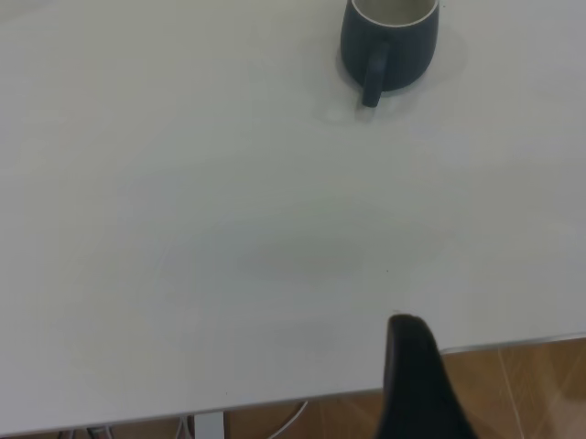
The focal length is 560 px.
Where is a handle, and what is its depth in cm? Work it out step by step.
Position in the image: (379, 55)
Opposite edges: (368, 107), (381, 42)
Size in pixels = √((381 - 368)² + (107 - 42)²) = 66 px
Actual size ≈ 6.0 cm
Distance = focal length × actual size / size in pixels = 560 × 6.0 / 66 = 50.9 cm
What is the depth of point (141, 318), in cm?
44.9
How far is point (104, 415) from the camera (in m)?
0.42
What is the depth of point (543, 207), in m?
0.48
